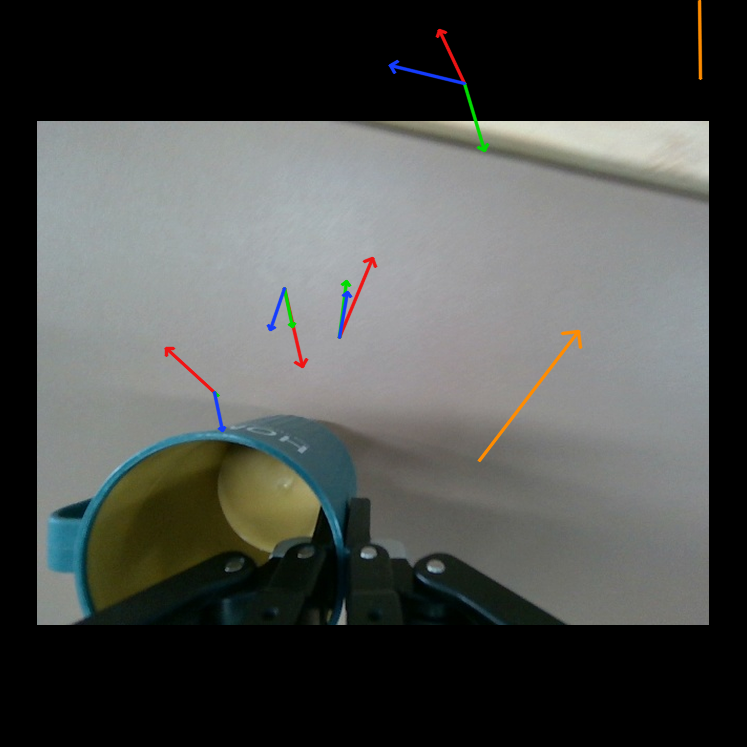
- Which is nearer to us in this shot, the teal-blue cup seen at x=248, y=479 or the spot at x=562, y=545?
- The teal-blue cup seen at x=248, y=479.
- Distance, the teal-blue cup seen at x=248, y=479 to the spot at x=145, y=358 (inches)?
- Approx. 4.3 inches.
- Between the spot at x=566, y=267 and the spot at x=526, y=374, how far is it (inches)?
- Approx. 2.6 inches.
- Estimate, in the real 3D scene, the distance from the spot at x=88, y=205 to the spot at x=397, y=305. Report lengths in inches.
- Approx. 7.9 inches.
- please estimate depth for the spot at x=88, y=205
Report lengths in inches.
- Approx. 9.8 inches.
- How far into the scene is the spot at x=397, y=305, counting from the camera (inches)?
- Approx. 9.6 inches.
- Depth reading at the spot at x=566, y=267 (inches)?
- Approx. 9.3 inches.
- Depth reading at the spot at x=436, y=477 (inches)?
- Approx. 9.9 inches.
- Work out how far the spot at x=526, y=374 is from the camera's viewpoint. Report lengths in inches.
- Approx. 9.5 inches.
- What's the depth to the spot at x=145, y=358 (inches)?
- Approx. 10.0 inches.
